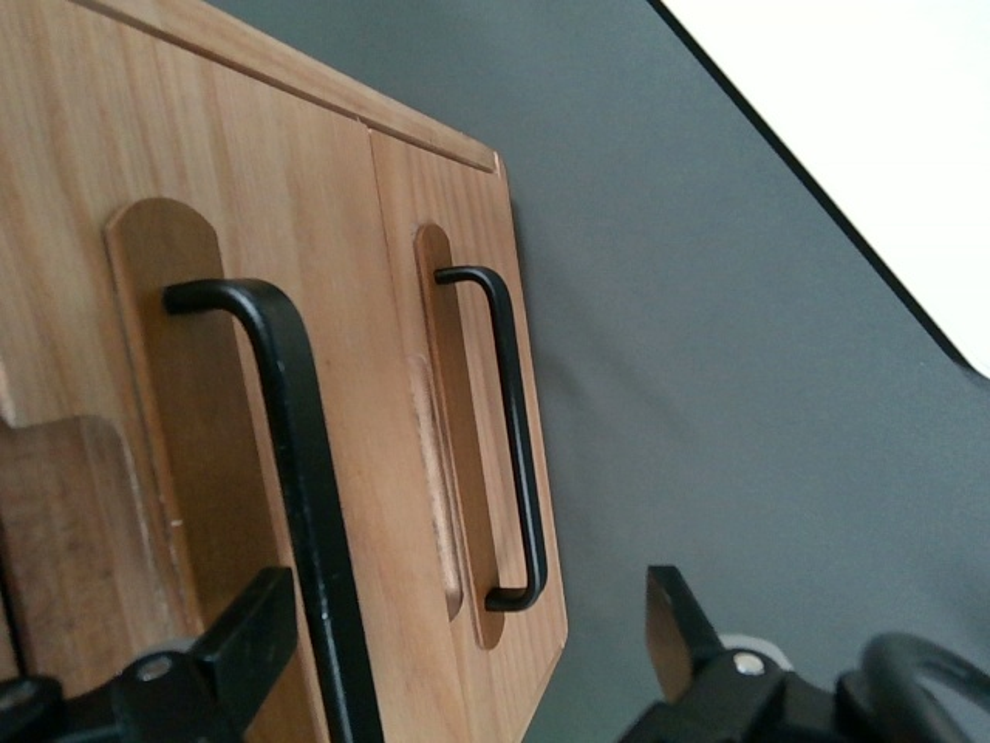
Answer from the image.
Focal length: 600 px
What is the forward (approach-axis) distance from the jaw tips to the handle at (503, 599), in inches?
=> 5.1 inches.
